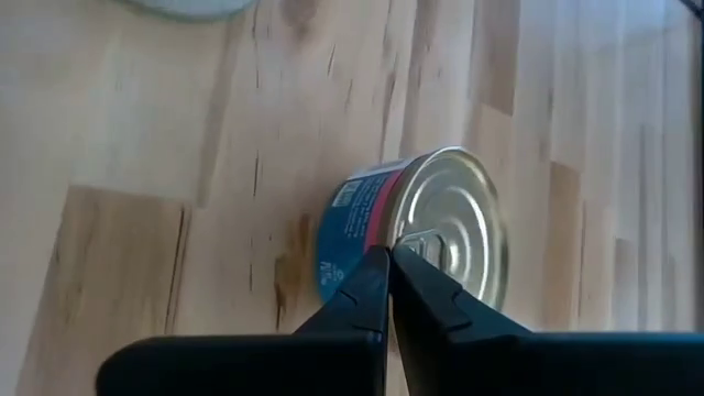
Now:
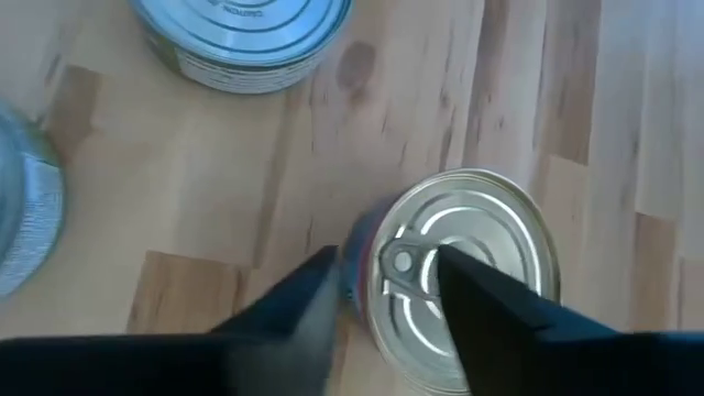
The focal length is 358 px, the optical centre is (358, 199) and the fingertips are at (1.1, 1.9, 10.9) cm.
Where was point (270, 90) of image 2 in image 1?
[209, 13]
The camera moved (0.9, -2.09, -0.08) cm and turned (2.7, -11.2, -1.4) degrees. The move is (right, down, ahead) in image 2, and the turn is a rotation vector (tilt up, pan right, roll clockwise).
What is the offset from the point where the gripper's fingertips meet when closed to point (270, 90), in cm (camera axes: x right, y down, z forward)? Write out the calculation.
Same point in image 1: (209, 13)
Lens distortion: small
With the camera's turn undone = (209, 13) rotated by (-2.7, 11.2, 1.4) degrees = (292, 41)
Disparity in y = 41 - 90 = -49 px
Pixels from centre = 41 - 199 = -158 px
Depth = (focal length · move down - pixels from centre · move ahead) / disparity = (358 · (-2.09) - (-158) · (-0.08)) / (-49) = (-748.22 - 12.64) / (-49) = -760.86 / (-49) = 15.5 cm
Right of the camera = (x - centre x) · depth / focal length = (270 - 358) · 15.5 / 358 = -3.8 cm
Down from the camera = (y - centre y) · depth / focal length = (90 - 199) · 15.5 / 358 = -4.7 cm
From the fingertips = (right, down, depth) - fingertips = (-3.8, -4.7, 15.5) - (1.1, 1.9, 10.9) = (-4.9, -6.6, 4.6) cm
Between the fingers? no
